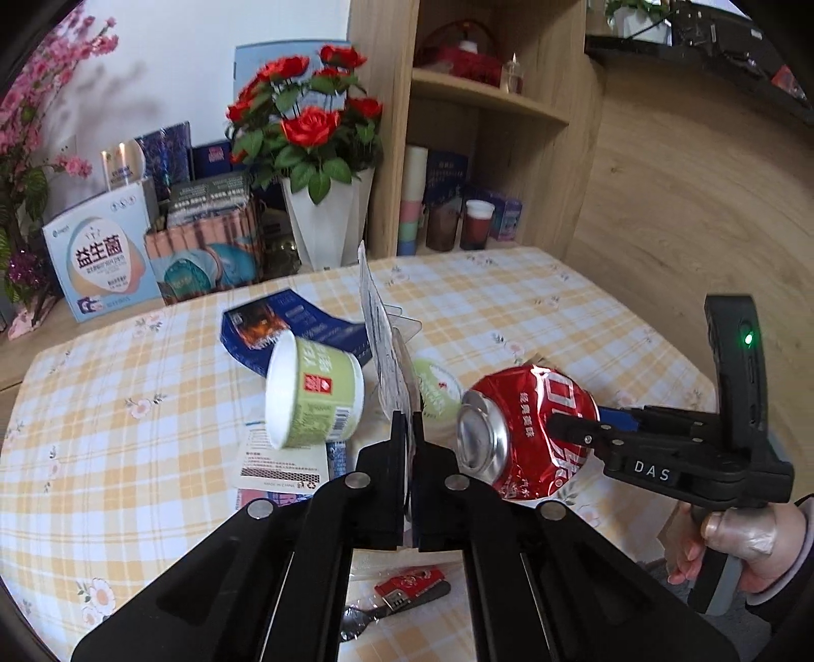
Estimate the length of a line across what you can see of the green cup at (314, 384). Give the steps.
Real size ≈ 7.1 cm
Edges: (314, 342), (314, 444)
Size in the image = 444 − 342 = 102 px
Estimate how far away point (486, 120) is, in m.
0.74
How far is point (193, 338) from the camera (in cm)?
36.2
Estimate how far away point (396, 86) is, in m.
0.38
